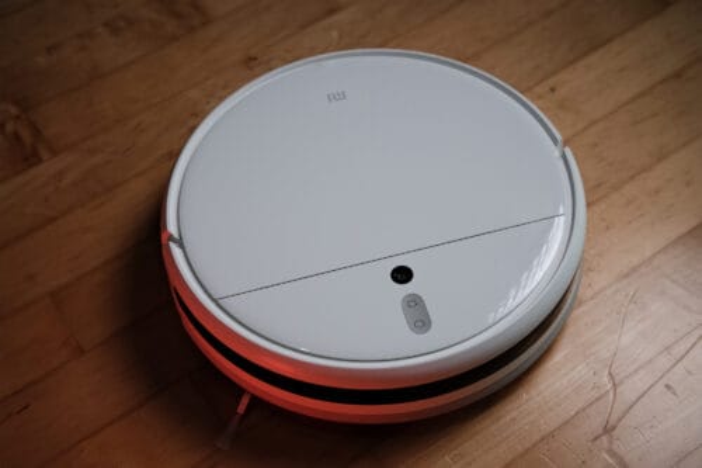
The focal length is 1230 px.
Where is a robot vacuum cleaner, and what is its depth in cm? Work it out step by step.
Position in the image: (372, 235)
Endpoints: (166, 248), (583, 226)
Size in the image = √((583 − 166)² + (248 − 226)²) = 418 px
Physical size ≈ 35.0 cm
Depth = focal length × physical size ÷ size in the image = 1230 × 35.0 ÷ 418 = 103.0 cm
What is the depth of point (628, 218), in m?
1.145
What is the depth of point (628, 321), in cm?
108.5
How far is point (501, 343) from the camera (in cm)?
98.3
